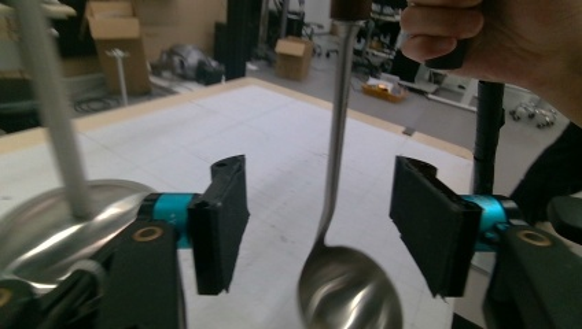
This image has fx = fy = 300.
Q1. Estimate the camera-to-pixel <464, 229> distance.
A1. 7 cm

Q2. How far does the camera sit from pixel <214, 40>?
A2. 322 cm

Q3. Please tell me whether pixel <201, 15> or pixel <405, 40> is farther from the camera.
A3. pixel <201, 15>

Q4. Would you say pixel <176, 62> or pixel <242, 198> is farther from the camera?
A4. pixel <176, 62>

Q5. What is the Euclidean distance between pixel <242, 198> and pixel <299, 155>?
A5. 36 cm

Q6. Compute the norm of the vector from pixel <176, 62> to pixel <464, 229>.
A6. 274 cm

